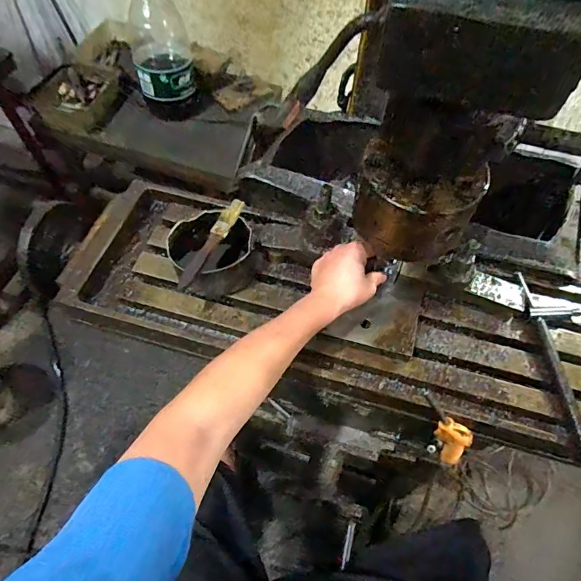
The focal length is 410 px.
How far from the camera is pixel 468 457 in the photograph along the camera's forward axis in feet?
4.13

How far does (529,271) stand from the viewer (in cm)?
58.4

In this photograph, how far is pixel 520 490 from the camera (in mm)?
1196

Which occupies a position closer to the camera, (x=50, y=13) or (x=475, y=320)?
(x=475, y=320)

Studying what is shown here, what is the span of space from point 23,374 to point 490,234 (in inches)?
57.14

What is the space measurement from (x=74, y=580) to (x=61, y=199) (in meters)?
1.90

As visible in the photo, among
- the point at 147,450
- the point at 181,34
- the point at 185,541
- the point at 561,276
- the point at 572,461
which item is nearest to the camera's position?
the point at 185,541

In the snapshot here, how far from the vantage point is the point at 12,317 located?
4.895 feet

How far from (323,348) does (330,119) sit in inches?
16.28

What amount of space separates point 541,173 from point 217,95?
114.2cm

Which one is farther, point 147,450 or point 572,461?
point 572,461

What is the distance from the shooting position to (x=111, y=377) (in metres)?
1.43

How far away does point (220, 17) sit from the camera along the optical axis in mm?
1604

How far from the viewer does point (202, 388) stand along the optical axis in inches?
13.75

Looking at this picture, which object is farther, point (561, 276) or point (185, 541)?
point (561, 276)

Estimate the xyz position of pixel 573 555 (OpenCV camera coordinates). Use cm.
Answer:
(83.9, 79.1, 110.3)

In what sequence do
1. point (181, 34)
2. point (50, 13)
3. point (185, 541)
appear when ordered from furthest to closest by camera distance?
point (50, 13), point (181, 34), point (185, 541)

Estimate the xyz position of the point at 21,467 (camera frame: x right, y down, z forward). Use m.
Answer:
(-0.867, 0.581, 1.262)

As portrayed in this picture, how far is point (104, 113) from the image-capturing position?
1.50 meters

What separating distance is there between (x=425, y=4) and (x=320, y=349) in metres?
0.37

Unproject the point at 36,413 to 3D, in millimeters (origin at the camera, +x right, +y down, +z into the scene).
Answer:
(-839, 417, 1318)

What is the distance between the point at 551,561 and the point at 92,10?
2418mm

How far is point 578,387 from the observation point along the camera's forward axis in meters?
0.50
